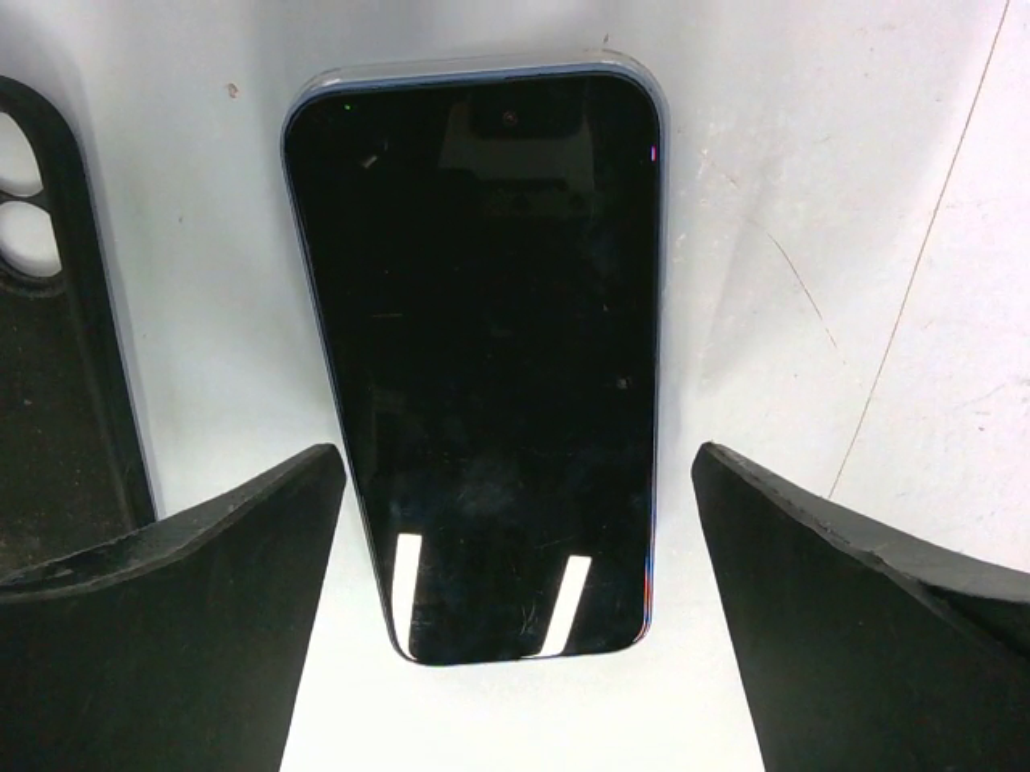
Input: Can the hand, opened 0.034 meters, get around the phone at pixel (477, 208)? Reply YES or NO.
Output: NO
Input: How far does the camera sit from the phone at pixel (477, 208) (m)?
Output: It's 0.125 meters away.
